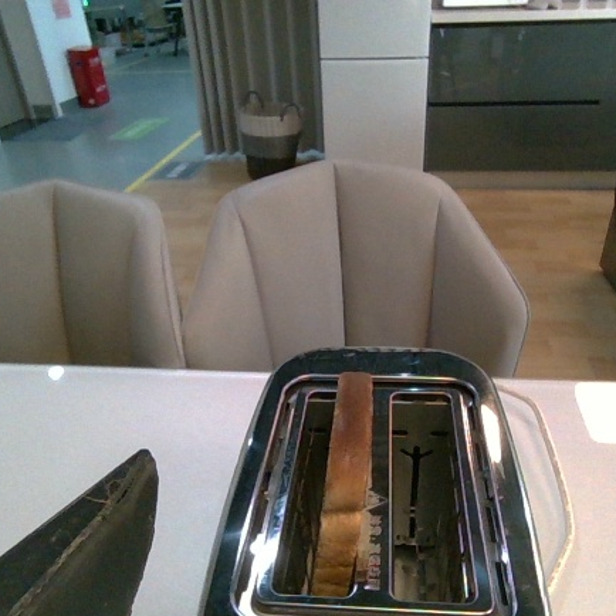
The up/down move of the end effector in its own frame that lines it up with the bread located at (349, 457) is 0.105 m down.
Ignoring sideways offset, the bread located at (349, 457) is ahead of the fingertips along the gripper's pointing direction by 0.125 m.
